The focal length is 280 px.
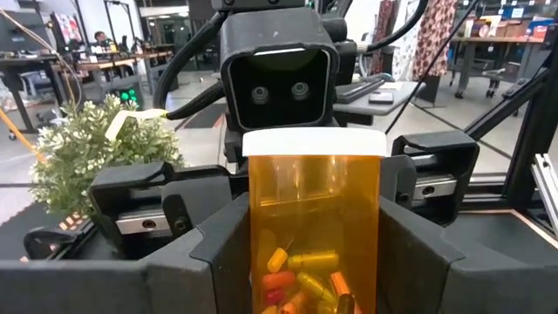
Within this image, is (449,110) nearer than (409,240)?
No

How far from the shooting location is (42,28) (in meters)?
4.010

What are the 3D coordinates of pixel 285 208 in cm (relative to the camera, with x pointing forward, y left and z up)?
(8.1, -0.1, -1.4)

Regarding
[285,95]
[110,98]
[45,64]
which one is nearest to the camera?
[285,95]

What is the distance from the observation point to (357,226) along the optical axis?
8.2 centimetres

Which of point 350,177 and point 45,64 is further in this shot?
point 45,64

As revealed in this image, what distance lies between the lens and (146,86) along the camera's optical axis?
5.325m

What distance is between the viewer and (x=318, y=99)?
5.22 inches

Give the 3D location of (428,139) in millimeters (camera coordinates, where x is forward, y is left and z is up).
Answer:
(132, -69, 10)

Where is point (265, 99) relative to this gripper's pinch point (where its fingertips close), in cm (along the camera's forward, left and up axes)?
(1.9, 1.7, 4.6)

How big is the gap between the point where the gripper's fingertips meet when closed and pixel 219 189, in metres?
0.037

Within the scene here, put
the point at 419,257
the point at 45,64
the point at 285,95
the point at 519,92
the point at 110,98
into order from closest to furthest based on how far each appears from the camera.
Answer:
the point at 419,257 < the point at 285,95 < the point at 110,98 < the point at 519,92 < the point at 45,64

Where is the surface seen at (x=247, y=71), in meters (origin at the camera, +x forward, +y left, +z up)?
(0.114, 0.014, 0.036)

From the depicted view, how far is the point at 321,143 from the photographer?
0.079m

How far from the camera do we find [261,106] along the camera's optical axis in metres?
0.131

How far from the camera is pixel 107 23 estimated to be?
4.957 m

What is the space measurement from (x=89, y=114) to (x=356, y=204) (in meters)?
0.369

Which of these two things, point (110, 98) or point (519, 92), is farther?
point (519, 92)

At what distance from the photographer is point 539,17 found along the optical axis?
3.823 m

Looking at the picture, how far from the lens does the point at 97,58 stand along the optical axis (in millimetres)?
4677

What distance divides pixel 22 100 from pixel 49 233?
473.3 centimetres

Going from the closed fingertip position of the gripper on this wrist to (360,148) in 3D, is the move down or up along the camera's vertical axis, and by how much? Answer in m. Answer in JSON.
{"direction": "up", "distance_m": 0.022}

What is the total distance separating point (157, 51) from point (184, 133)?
289.2 centimetres

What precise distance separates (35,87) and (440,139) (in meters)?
5.429

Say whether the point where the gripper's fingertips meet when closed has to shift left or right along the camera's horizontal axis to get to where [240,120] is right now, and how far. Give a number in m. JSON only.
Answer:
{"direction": "left", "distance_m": 0.030}

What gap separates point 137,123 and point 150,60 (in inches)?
237.84

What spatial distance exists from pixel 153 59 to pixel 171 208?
6353 millimetres
